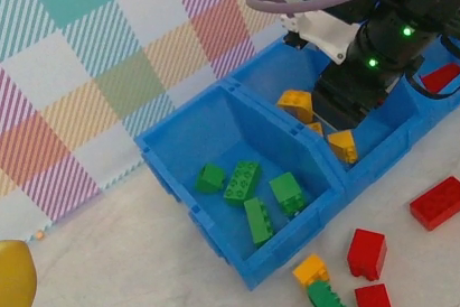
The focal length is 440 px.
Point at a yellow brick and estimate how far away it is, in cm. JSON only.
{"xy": [311, 270], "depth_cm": 46.9}
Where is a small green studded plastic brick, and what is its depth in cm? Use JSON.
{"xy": [212, 177], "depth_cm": 61.8}
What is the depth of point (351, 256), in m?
0.466
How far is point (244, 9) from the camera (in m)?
0.743
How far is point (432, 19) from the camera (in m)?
0.324
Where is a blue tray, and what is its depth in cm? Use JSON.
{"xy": [234, 123], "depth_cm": 66.2}
